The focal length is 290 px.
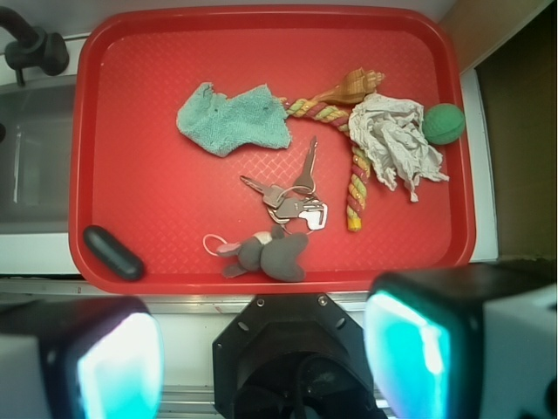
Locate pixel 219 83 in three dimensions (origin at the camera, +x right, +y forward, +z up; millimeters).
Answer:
(-48, 297, 136)

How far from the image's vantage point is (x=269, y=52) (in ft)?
0.989

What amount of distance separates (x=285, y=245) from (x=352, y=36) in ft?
0.791

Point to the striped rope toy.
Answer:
[359, 182]

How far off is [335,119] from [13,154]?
0.354 meters

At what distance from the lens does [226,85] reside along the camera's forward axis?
11.71 inches

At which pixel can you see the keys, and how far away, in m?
(293, 196), 0.288 m

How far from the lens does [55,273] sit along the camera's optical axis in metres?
0.290

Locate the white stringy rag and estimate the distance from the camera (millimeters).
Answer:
[394,140], 275 millimeters

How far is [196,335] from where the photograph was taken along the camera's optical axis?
288 mm

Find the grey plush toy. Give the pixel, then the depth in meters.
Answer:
[266,254], 0.251 meters

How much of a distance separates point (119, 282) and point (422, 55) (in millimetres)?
398

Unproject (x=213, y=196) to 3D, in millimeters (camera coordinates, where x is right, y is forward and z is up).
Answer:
(-52, 288, 17)

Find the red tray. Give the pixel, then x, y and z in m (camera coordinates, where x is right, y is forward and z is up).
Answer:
[157,200], at (-0.108, 0.286, 0.013)

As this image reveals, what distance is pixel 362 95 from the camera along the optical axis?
0.909 ft

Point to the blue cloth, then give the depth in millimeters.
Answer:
[234,120], 286 millimeters

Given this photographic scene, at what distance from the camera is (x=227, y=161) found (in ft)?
0.955

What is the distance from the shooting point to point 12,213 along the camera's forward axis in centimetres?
29.4

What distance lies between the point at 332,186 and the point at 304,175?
0.031 metres

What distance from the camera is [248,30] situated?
0.993 feet
